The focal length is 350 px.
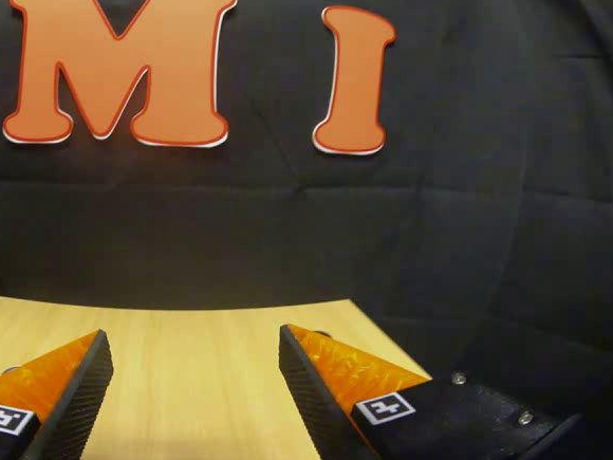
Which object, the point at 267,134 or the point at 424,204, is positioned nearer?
the point at 267,134

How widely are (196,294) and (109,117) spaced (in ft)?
1.30

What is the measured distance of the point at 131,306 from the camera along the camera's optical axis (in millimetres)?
570

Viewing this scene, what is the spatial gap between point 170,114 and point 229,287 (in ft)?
1.23

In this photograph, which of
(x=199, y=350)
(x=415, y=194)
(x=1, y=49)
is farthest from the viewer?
(x=415, y=194)

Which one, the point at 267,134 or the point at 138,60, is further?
the point at 267,134

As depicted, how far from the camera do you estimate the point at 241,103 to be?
482mm

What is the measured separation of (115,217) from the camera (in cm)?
47.4

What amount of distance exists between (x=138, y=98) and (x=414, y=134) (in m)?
0.53

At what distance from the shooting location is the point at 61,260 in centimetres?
46.9

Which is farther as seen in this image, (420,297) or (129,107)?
(420,297)

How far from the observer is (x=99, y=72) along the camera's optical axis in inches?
14.41

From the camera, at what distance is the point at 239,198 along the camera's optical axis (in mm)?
545

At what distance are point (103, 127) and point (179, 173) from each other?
5.69 inches

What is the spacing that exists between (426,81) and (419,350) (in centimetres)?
79.2

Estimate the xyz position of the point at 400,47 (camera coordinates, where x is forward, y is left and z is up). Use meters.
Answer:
(0.570, -0.222, 0.385)

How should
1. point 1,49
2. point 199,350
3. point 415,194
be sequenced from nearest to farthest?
point 1,49, point 199,350, point 415,194

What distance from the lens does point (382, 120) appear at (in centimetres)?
60.2

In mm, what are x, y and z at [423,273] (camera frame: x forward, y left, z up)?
(815, -302, -127)

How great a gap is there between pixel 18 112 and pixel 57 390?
19.54 inches

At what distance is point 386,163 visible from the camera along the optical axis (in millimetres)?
639

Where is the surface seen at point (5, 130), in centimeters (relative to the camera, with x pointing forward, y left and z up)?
(33.3, 44.0, 16.3)

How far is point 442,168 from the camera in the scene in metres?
0.71
